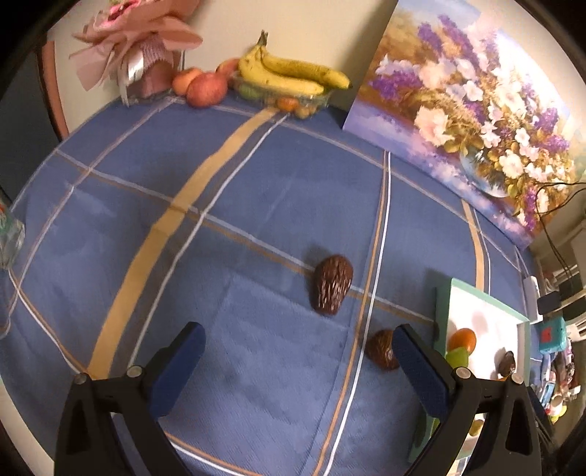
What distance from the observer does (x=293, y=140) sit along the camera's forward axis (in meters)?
0.311

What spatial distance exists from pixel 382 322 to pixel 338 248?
0.093 meters

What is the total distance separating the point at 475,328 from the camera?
0.784 feet

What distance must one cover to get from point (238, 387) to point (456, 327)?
0.889 ft

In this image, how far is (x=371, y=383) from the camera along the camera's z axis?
0.610 ft

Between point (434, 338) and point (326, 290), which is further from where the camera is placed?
point (434, 338)

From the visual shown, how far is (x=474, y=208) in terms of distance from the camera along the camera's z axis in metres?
0.379

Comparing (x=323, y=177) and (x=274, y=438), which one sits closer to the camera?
(x=274, y=438)

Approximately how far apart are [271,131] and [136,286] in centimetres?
28.7

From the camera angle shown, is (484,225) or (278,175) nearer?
(278,175)

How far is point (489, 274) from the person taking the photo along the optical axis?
11.49 inches

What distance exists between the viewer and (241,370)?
0.169 m

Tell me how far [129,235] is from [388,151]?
431 millimetres

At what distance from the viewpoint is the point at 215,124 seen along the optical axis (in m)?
0.296

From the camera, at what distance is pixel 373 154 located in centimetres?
34.5

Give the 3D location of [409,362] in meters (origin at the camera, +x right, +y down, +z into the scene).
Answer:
(0.051, 0.048, 0.085)

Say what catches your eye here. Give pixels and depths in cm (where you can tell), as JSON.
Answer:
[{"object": "blue plaid cloth", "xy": [256, 205], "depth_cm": 24.2}, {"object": "pink wrapped bouquet", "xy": [136, 48]}, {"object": "flower painting", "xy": [473, 106]}]

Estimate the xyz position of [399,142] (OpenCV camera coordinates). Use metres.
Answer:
(0.191, -0.213, 0.348)
